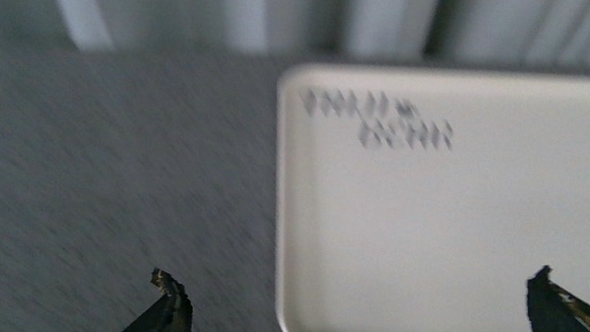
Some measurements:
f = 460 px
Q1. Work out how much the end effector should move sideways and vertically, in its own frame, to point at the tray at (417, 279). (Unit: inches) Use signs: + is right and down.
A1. 2.4, 4.8

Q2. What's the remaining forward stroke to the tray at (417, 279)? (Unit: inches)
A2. 6.0

